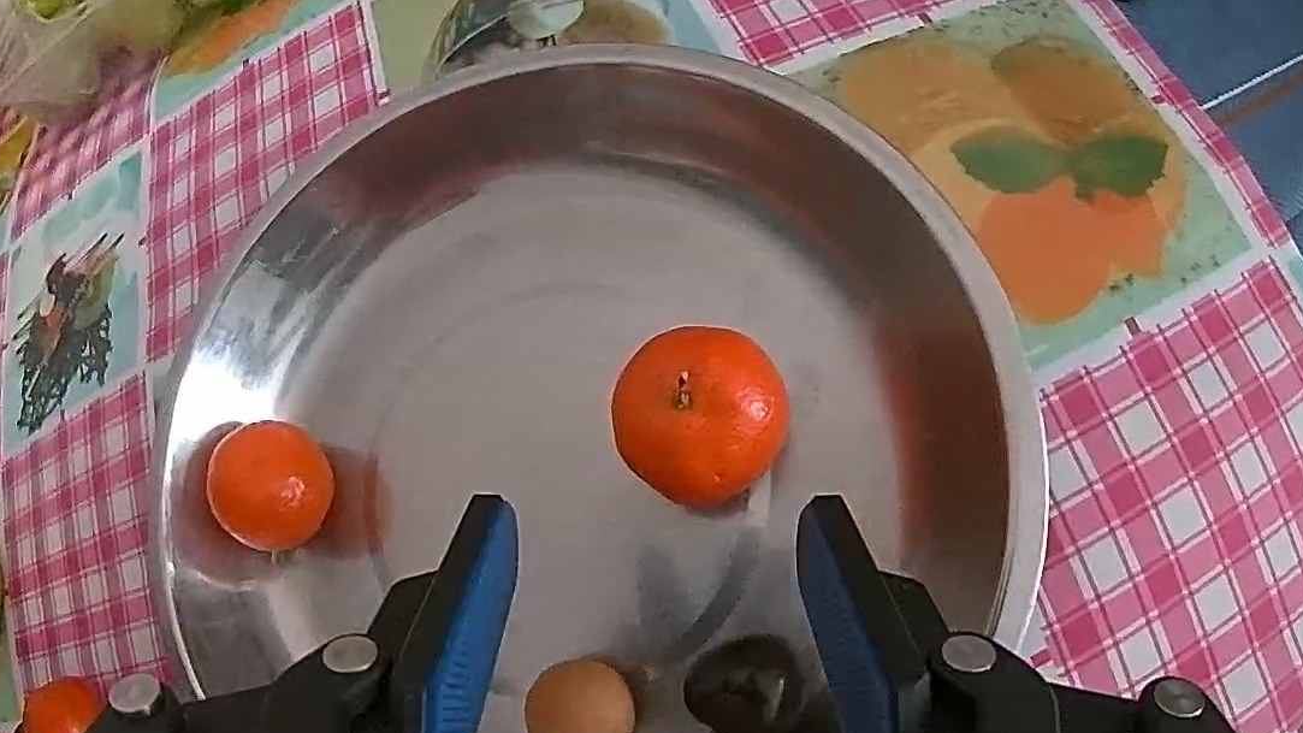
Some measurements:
(1) With the gripper camera view in mind, would the tangerine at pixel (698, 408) be narrower than 50 millimeters? True or false?
Solution: true
(2) To put the metal plate at pixel (444, 299) where the tangerine is, should it go right or left in the photo?
Solution: right
